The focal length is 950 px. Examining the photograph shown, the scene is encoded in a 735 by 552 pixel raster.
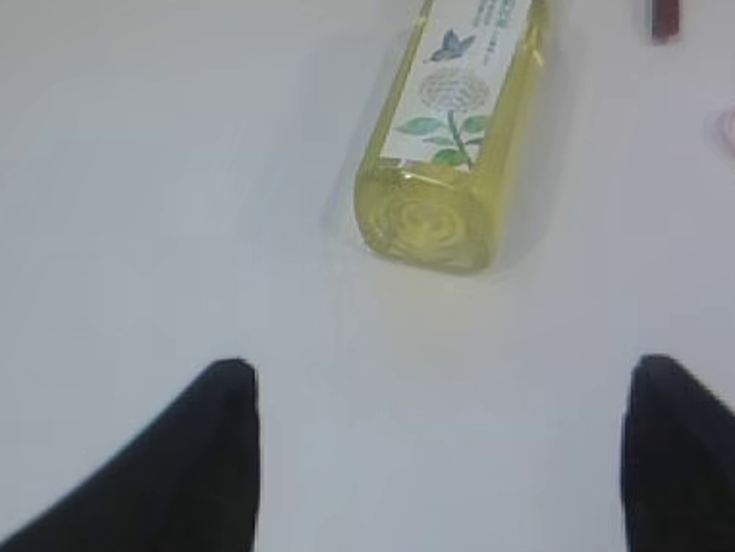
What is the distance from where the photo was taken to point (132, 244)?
428 millimetres

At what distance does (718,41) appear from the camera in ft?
1.56

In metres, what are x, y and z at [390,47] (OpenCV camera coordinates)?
(0.012, -0.119, 0.485)

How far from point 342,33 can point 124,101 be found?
116 mm

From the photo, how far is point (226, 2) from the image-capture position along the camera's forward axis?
50.8 cm

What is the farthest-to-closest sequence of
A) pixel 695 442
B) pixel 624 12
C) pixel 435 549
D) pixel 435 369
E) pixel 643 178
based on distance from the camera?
pixel 624 12 → pixel 643 178 → pixel 435 369 → pixel 435 549 → pixel 695 442

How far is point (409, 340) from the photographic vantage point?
15.59 inches

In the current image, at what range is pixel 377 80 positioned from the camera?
474mm

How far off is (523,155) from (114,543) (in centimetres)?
38.2

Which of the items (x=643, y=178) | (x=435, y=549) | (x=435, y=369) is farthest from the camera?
(x=643, y=178)

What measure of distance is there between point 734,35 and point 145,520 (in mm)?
470

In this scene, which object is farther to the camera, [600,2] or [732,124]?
[600,2]

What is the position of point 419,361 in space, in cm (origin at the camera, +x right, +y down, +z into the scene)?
(2.1, 3.5, 39.1)

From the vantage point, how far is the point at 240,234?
42.8cm

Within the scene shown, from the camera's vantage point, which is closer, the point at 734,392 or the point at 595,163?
the point at 734,392

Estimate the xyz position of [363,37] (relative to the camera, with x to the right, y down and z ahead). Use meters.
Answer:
(-0.002, -0.125, 0.490)

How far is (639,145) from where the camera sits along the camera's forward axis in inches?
17.46

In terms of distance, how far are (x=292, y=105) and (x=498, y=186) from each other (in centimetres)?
13.6

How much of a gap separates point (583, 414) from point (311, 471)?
107 mm

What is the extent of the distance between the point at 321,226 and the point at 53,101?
157 mm

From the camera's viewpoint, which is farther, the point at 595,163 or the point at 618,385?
the point at 595,163

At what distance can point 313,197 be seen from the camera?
0.44 m

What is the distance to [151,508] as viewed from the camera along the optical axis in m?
0.09
